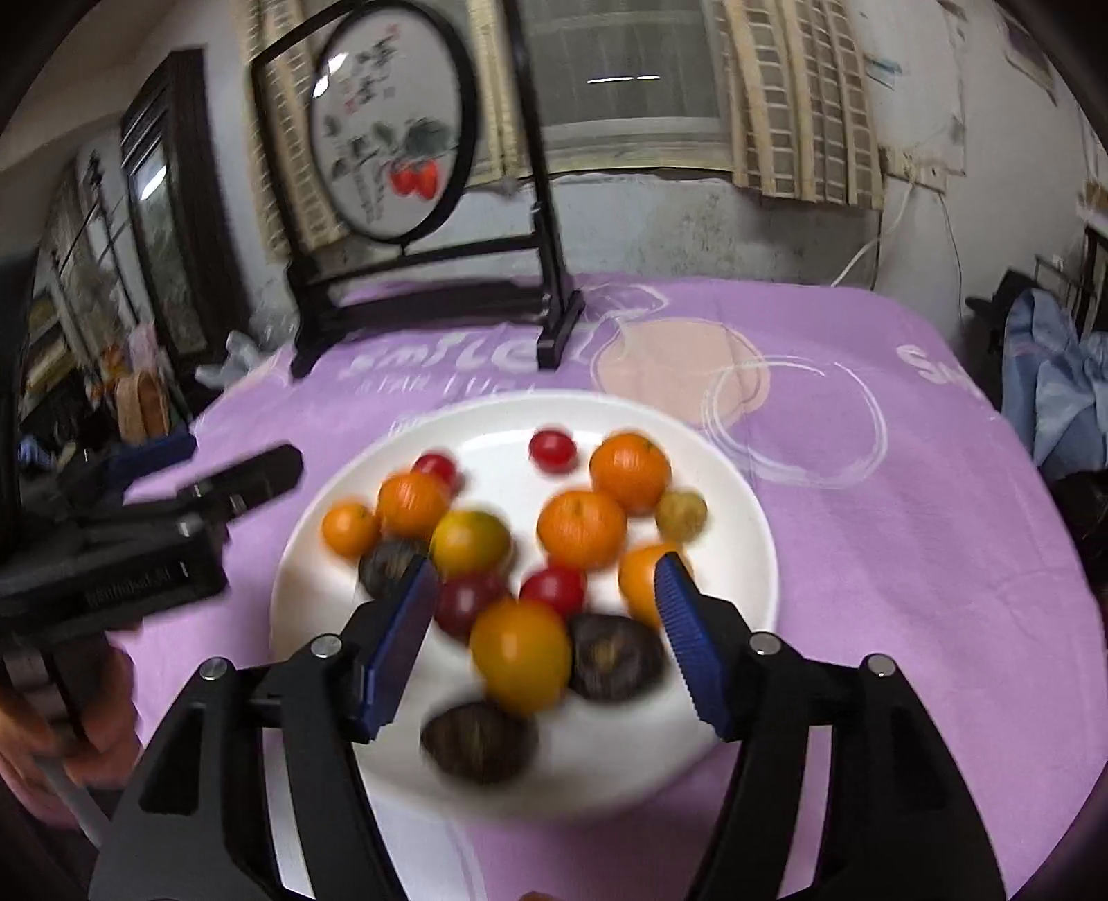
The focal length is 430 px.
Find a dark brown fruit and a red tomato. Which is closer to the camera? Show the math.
Dark brown fruit: at (483, 746), depth ≈ 12.3 cm
Red tomato: at (555, 586), depth ≈ 17.4 cm
Compare the depths: 12.3 < 17.4
Closer: dark brown fruit
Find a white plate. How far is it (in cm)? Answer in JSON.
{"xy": [602, 758], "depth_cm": 13.0}
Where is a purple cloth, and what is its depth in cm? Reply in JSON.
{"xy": [909, 514], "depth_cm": 18.3}
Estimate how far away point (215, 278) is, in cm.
104.8
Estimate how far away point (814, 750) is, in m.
0.12
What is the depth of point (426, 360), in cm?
41.6
